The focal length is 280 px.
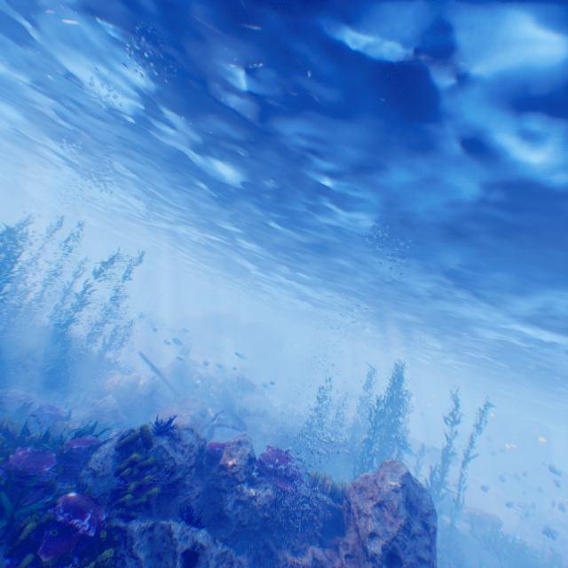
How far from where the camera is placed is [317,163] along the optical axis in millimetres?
10195

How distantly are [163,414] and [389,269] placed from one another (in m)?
14.0

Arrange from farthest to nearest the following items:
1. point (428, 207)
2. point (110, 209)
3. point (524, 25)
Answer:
point (110, 209) → point (428, 207) → point (524, 25)

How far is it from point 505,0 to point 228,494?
11.5 meters

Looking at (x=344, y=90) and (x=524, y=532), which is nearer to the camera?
(x=344, y=90)

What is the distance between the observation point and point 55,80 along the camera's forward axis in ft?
39.0

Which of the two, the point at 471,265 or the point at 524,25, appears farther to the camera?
the point at 471,265

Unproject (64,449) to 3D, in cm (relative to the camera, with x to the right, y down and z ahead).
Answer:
(-519, 391, 671)

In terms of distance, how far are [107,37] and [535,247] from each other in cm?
1535

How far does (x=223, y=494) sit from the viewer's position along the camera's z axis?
7312 mm

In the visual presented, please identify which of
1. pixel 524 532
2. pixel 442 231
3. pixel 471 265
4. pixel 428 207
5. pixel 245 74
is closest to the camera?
pixel 245 74

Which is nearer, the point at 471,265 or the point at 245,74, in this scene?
the point at 245,74

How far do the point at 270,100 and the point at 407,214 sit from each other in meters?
6.30

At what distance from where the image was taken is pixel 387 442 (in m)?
15.9

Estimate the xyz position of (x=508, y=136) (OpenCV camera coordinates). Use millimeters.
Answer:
(5254, -3451, 6633)

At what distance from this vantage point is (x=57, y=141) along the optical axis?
18141 millimetres

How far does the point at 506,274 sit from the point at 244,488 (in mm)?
12676

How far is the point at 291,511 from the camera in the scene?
7680mm

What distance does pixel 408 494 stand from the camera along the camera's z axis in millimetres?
6930

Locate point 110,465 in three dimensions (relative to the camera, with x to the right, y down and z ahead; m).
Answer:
(-3.89, 4.06, 6.36)

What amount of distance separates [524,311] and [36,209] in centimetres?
7447

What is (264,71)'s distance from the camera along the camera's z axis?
761 centimetres

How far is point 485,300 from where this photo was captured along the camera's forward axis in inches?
585
